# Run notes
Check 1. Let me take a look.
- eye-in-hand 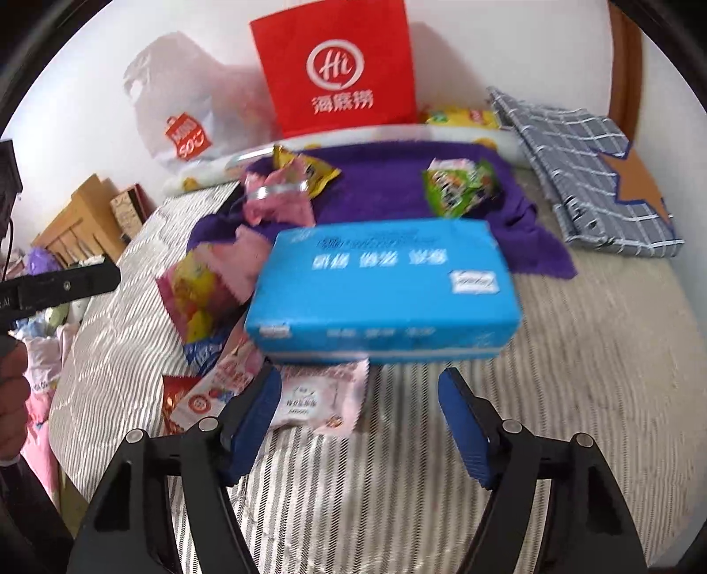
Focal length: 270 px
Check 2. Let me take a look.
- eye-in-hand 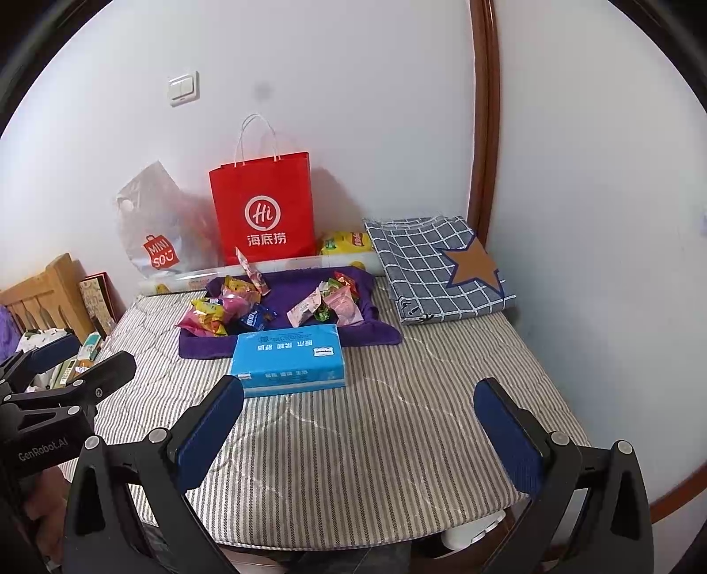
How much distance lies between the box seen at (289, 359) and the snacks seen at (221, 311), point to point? Roughly 16.7 centimeters in a straight line.
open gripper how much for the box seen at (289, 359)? It measures about 9.4 centimeters.
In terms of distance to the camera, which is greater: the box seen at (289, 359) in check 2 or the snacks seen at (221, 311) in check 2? The snacks, I'd say.
